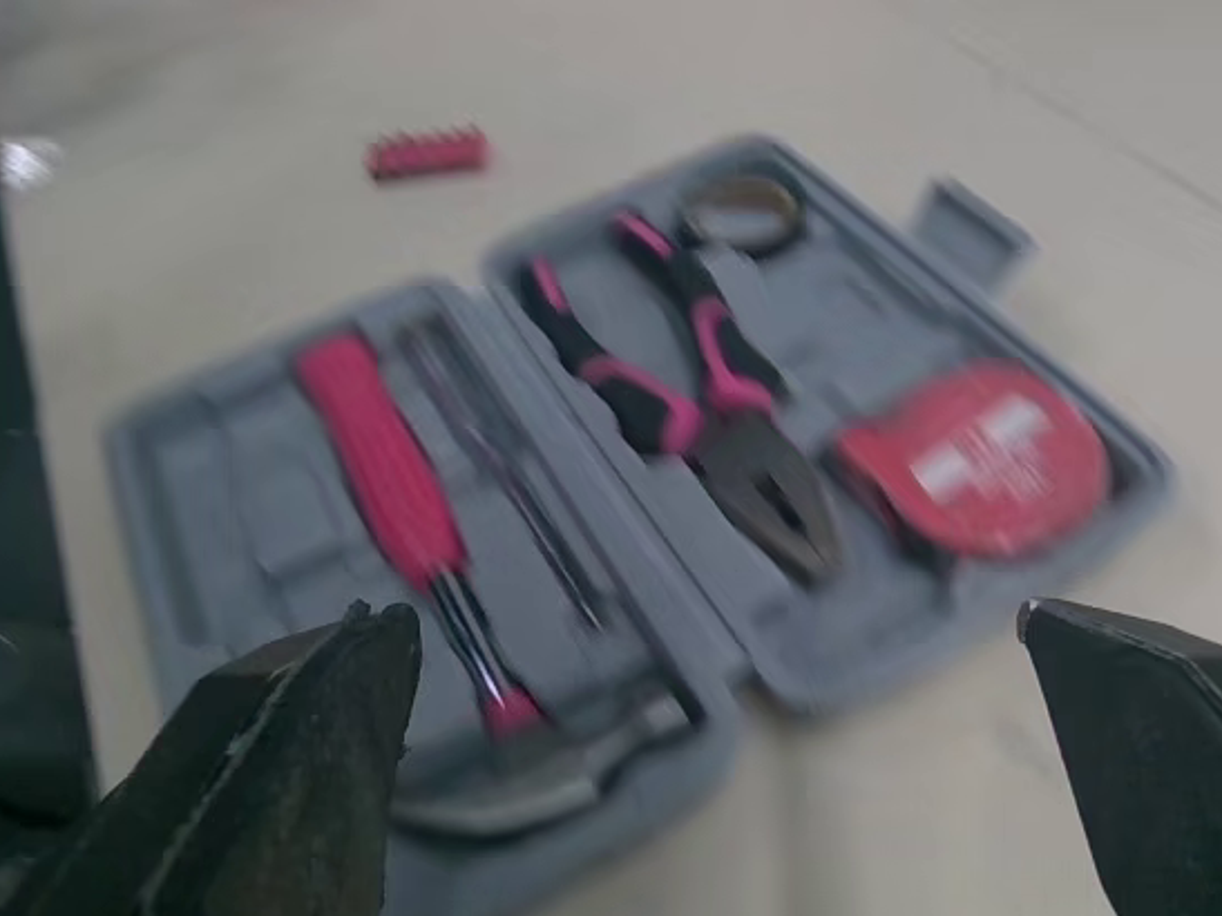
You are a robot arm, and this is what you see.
[INFO] lens-to-tape measure near x=984, y=463 distance: 23.1 centimeters
[INFO] required jaw opening for the tape measure near x=984, y=463: 6.0 centimeters
[INFO] depth of the tool case near x=249, y=541: 25.9 centimeters
